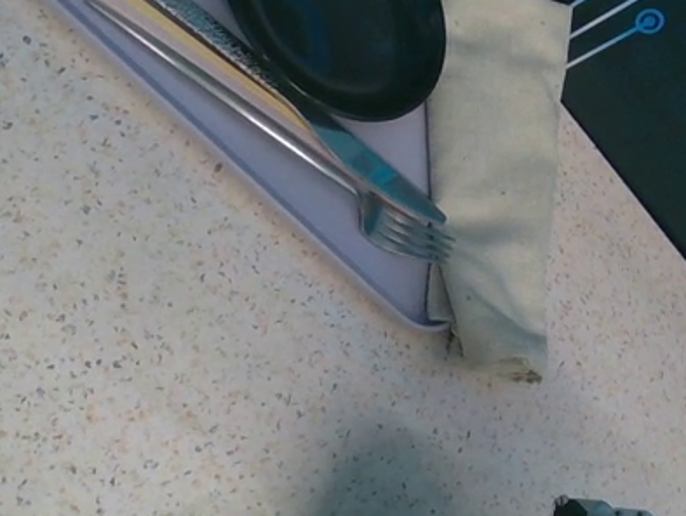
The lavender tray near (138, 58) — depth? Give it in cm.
32.9
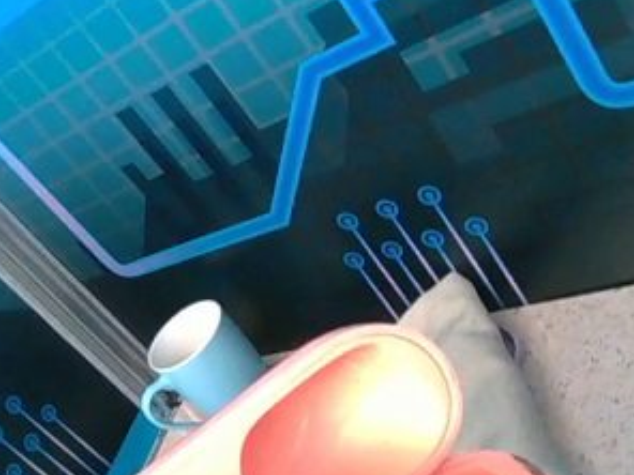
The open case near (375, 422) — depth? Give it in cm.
10.6
